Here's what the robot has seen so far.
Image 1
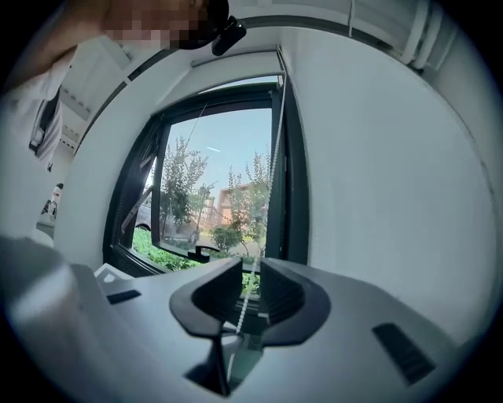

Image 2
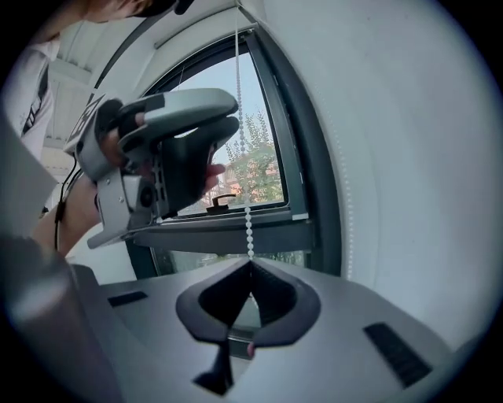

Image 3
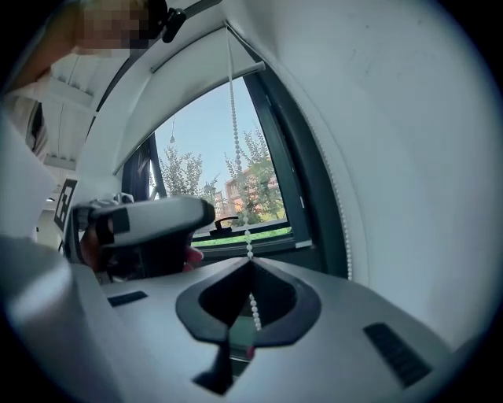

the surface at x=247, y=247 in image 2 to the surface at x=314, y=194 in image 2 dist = 18.8 cm
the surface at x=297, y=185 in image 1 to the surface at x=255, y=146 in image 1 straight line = 34.2 cm
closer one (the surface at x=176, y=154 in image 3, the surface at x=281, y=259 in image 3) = the surface at x=281, y=259 in image 3
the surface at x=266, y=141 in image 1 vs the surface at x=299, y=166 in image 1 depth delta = 24.0 cm
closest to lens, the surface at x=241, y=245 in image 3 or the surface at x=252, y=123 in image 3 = the surface at x=241, y=245 in image 3
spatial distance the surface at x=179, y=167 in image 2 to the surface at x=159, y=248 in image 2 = 41.6 cm
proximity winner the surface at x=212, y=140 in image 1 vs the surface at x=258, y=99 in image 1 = the surface at x=258, y=99 in image 1
